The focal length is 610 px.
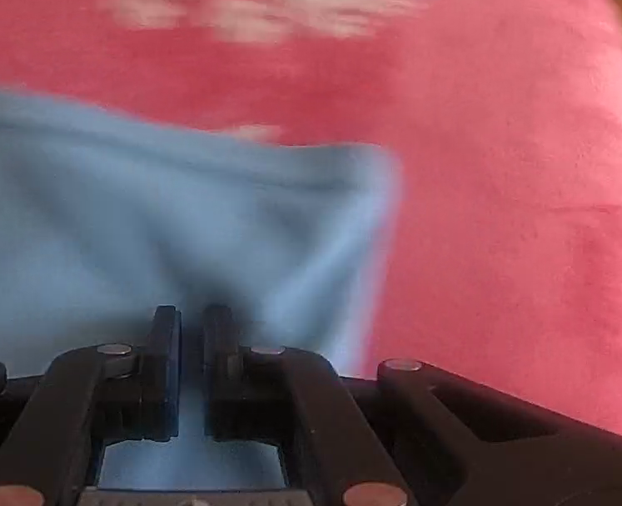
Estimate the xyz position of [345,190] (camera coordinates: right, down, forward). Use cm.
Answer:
(1.1, -1.9, 19.2)

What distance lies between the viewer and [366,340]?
17.2cm

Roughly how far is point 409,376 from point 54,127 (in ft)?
0.519

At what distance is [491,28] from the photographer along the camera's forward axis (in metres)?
0.266

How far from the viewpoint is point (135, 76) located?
237mm

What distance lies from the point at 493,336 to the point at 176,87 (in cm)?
15.0

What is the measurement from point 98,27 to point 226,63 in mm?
70

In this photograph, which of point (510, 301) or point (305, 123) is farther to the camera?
point (305, 123)

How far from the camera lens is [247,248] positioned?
0.181 metres

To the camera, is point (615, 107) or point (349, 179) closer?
point (349, 179)

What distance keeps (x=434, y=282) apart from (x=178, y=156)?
9.1 cm

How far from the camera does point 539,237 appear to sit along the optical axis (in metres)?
0.198

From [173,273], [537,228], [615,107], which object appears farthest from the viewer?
[615,107]

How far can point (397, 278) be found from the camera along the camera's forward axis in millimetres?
185

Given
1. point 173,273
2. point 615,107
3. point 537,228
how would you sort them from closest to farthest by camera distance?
point 173,273 < point 537,228 < point 615,107

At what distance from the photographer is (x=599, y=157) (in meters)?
0.224

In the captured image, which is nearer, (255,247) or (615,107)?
(255,247)

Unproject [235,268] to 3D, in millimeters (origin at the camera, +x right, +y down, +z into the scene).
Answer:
(-21, 5, 176)

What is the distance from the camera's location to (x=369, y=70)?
0.242 m

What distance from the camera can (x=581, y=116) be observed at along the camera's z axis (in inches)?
9.35

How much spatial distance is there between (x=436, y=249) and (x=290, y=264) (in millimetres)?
48

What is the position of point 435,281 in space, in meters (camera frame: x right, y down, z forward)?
(0.038, 0.009, 0.186)

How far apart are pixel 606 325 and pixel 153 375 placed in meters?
0.147
